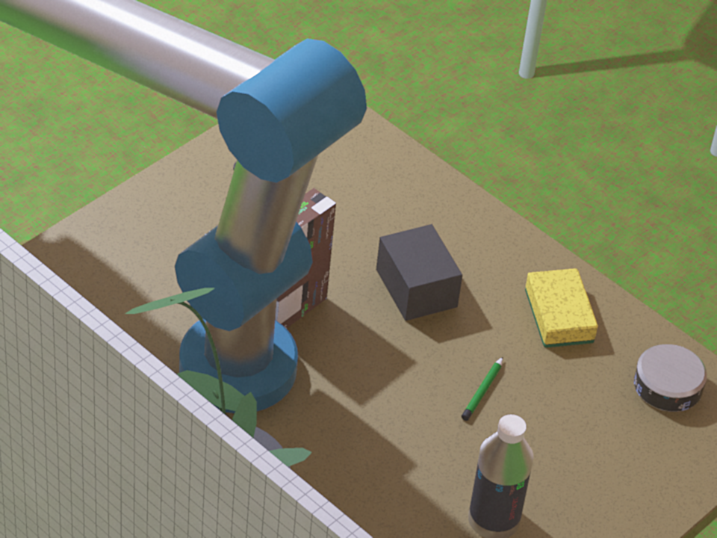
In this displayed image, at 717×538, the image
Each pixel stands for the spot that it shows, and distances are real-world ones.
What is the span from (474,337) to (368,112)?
421 mm

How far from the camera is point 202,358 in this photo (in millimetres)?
2689

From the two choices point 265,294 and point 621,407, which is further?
point 621,407

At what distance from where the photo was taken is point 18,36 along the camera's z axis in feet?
13.42

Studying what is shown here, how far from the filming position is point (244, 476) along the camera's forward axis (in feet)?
6.59

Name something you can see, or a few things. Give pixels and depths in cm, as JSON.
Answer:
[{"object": "pen", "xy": [482, 390], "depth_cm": 272.1}, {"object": "bottle", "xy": [501, 480], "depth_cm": 250.3}]

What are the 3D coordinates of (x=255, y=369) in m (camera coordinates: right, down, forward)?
(-0.122, 0.119, 2.671)

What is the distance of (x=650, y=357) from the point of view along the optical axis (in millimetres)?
2744

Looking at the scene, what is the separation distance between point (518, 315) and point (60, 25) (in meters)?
0.70

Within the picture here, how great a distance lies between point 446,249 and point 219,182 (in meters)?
0.33

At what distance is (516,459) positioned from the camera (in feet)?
8.17

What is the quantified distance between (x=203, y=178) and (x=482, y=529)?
0.66m

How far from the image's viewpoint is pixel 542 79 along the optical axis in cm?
411.8

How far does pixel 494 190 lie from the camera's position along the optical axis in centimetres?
390.8

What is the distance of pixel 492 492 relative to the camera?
2.52 metres

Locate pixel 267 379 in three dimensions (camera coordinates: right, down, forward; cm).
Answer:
(-10.7, 13.1, 267.4)
